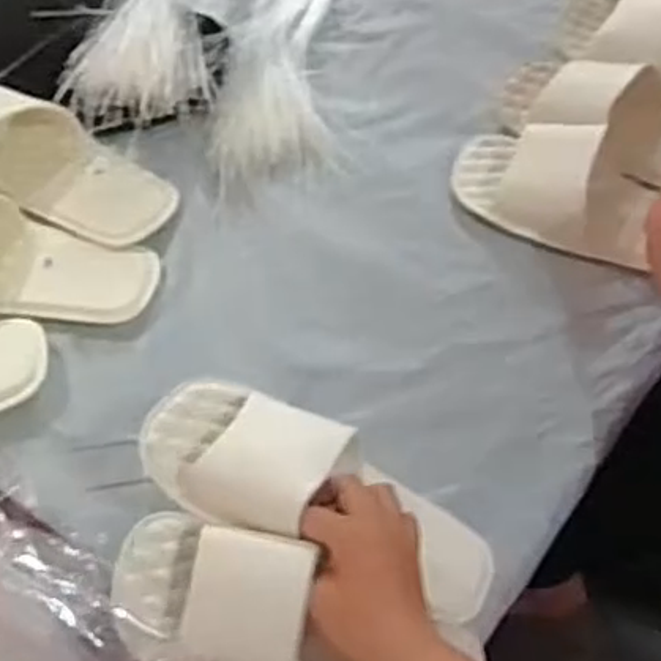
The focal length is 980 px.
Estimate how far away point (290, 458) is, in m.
0.593
